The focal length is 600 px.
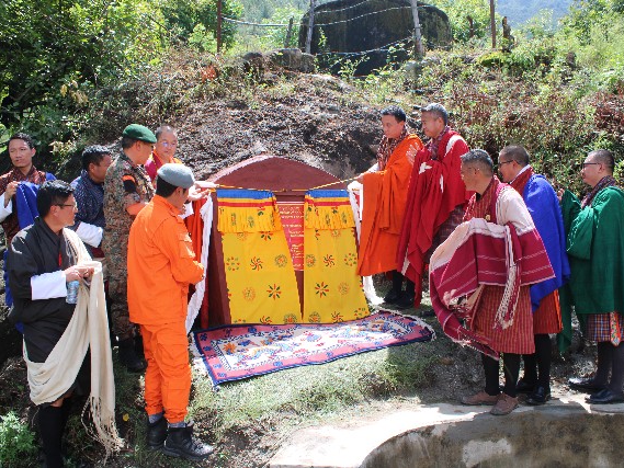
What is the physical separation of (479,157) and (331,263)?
2.27 meters

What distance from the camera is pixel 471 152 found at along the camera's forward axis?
406 centimetres

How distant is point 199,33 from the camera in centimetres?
1581

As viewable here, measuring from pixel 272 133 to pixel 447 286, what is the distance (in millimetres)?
4357

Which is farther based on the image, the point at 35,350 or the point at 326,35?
the point at 326,35

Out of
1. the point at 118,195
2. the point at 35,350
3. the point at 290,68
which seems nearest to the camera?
the point at 35,350

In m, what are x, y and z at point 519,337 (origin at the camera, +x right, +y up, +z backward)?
(1.41, -0.70, -4.07)

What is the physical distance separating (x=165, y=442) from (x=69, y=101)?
6.36 metres

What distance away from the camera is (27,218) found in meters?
4.58

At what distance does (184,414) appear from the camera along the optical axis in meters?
3.75

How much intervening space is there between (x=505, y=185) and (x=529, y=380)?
1581mm

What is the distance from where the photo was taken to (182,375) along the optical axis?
3713mm

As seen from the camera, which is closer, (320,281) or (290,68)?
(320,281)

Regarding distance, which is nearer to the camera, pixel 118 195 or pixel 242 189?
pixel 118 195

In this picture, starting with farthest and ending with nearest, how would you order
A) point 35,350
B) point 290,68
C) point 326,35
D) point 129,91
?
point 326,35 → point 290,68 → point 129,91 → point 35,350

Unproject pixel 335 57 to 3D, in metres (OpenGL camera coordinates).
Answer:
(0.55, 4.21, -14.24)

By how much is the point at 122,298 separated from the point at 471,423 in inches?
108

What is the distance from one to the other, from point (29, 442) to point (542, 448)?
3.61 meters

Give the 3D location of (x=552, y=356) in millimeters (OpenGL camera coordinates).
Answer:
(2093, -1070, -5205)

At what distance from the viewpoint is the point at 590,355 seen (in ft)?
17.1

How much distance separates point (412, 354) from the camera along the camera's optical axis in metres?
4.90

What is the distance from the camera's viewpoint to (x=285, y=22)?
20.5 m

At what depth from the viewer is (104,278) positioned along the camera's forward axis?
15.3 ft
